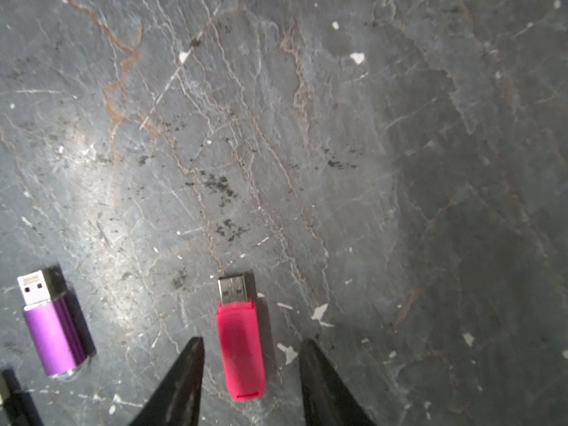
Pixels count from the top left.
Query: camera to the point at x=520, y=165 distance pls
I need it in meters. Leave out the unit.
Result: 0.127
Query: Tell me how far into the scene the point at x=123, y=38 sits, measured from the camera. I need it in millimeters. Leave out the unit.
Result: 98
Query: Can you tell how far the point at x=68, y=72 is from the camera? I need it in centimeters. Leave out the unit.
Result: 9.5
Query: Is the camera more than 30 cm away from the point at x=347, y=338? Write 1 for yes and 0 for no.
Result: 0
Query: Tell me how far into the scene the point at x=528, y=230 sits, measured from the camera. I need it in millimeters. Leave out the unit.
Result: 131
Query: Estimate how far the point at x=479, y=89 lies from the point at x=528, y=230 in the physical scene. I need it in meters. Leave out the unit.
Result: 0.067
